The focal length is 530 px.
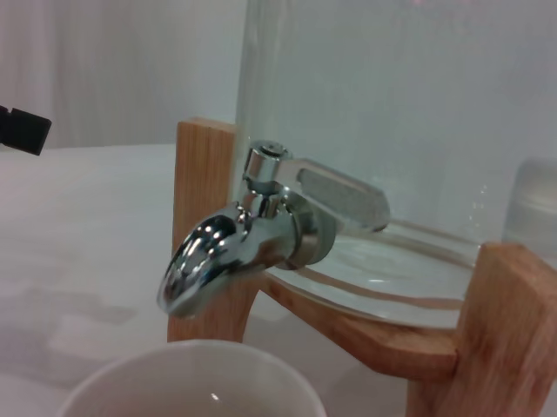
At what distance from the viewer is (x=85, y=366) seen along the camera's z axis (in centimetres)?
32.4

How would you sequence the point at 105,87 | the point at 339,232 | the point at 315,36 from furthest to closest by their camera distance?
the point at 105,87 → the point at 339,232 → the point at 315,36

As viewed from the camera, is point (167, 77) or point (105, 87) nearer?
point (167, 77)

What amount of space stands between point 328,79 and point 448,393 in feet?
0.41

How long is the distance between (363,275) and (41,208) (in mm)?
406

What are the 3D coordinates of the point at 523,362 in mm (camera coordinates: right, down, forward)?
(74, 47, 166)

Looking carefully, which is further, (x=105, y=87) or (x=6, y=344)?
(x=105, y=87)

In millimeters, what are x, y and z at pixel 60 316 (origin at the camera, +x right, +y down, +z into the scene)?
(-154, 72, 364)

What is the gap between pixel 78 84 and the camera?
0.91 meters

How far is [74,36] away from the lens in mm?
885

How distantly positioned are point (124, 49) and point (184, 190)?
1.903 ft

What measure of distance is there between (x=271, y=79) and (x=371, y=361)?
113mm

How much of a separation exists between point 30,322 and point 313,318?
0.23m

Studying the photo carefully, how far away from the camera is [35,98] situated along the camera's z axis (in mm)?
972

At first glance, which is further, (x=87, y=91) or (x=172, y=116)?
(x=87, y=91)

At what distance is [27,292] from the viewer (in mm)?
384

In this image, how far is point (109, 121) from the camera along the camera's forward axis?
33.73 inches

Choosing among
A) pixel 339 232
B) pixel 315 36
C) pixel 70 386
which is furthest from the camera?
pixel 70 386

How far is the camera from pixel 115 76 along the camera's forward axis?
0.82 meters

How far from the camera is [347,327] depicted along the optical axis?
20.6cm

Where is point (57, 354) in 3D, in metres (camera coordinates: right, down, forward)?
(-0.141, 0.089, 0.330)

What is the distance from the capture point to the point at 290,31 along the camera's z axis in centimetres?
18.4
